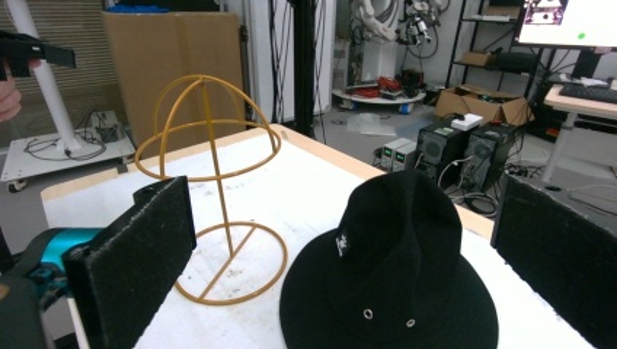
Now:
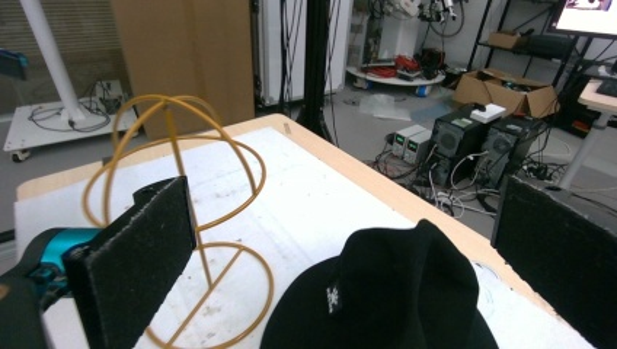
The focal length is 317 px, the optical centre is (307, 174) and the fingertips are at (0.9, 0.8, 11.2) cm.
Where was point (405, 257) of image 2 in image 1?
[398, 189]
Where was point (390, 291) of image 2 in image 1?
[389, 219]
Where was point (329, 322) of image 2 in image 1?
[340, 265]
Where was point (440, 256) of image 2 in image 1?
[426, 193]
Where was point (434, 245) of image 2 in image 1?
[421, 182]
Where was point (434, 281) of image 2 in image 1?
[424, 220]
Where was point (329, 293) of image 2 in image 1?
[338, 241]
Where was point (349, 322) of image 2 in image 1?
[356, 256]
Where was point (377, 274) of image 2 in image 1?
[377, 210]
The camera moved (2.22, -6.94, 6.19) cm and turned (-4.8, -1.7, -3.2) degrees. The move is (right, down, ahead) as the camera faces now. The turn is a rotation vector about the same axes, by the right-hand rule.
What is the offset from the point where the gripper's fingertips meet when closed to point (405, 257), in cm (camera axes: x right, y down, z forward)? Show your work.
In image 1: (398, 189)
Lens distortion: small
Without the rotation = (398, 189) rotated by (4.8, 1.7, 3.2) degrees = (408, 168)
Parallax in y = 168 - 257 = -89 px
Pixels from centre = 168 - 174 = -6 px
Depth = (focal length * move down - pixels from centre * move ahead) / parallax = (317 * (-6.94) - (-6) * 6.19) / (-89) = (-2199.98 - (-37.14)) / (-89) = -2162.84 / (-89) = 24.3 cm
Right of the camera = (x - centre x) * depth / focal length = (405 - 307) * 24.3 / 317 = 7.5 cm
Down from the camera = (y - centre y) * depth / focal length = (257 - 174) * 24.3 / 317 = 6.4 cm
From the fingertips = (right, down, depth) - fingertips = (7.5, 6.4, 24.3) - (0.9, 0.8, 11.2) = (6.6, 5.6, 13.1) cm
If I closed now, would that point be between the fingertips? no
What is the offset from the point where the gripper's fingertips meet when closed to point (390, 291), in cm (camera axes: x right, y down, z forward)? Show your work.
In image 1: (389, 219)
Lens distortion: small
Without the rotation = (389, 219) rotated by (4.8, 1.7, 3.2) degrees = (396, 197)
Parallax in y = 197 - 291 = -94 px
Pixels from centre = 197 - 174 = 23 px
Depth = (focal length * move down - pixels from centre * move ahead) / parallax = (317 * (-6.94) - 23 * 6.19) / (-94) = (-2199.98 - 142.37) / (-94) = -2342.35 / (-94) = 24.9 cm
Right of the camera = (x - centre x) * depth / focal length = (390 - 307) * 24.9 / 317 = 6.5 cm
Down from the camera = (y - centre y) * depth / focal length = (291 - 174) * 24.9 / 317 = 9.2 cm
From the fingertips = (right, down, depth) - fingertips = (6.5, 9.2, 24.9) - (0.9, 0.8, 11.2) = (5.6, 8.4, 13.7) cm
If I closed now, would that point be between the fingertips? no
